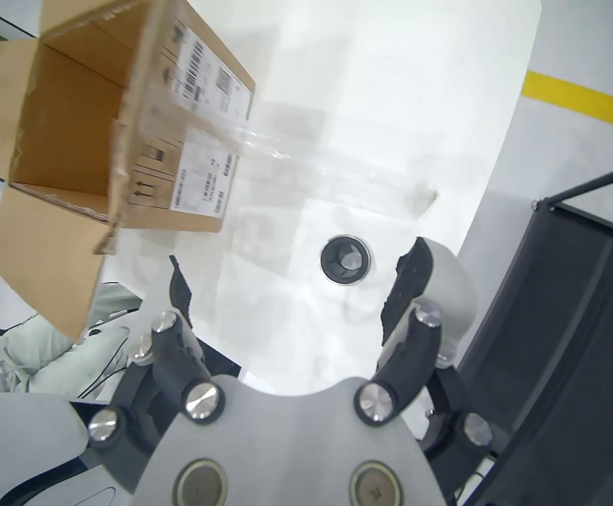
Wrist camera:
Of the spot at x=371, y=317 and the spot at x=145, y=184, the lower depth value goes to the spot at x=145, y=184.
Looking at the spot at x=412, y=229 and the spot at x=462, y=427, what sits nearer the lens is the spot at x=462, y=427.
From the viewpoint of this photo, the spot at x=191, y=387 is 60 millimetres away.
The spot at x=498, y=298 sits 670 millimetres from the camera.
